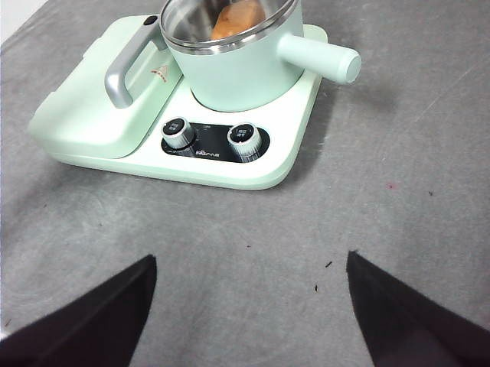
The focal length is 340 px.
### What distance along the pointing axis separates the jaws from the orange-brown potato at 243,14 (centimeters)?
30.1 centimeters

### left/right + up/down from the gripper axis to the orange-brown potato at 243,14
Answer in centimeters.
0.8 centimeters left / 10.5 centimeters up

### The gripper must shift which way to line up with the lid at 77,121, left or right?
left

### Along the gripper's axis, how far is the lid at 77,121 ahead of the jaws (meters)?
0.318 meters

